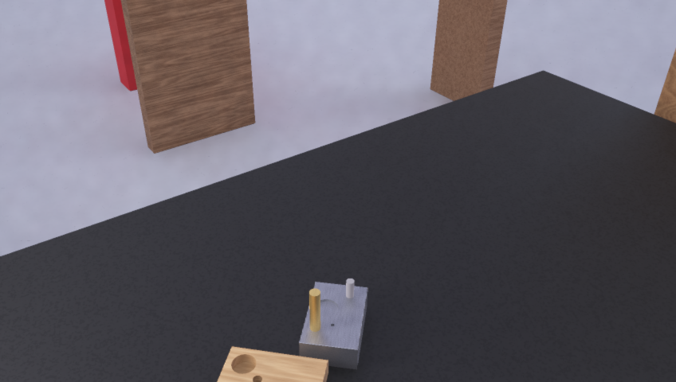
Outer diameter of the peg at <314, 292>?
Approximately 1.3 cm.
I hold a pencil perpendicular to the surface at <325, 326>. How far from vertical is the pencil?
Approximately 0 deg.
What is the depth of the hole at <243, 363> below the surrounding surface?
Approximately 1.4 cm.
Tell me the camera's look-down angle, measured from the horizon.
Approximately 34 deg.
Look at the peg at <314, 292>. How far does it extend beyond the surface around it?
Approximately 5.6 cm.
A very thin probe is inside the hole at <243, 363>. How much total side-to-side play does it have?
Approximately 2.8 cm.
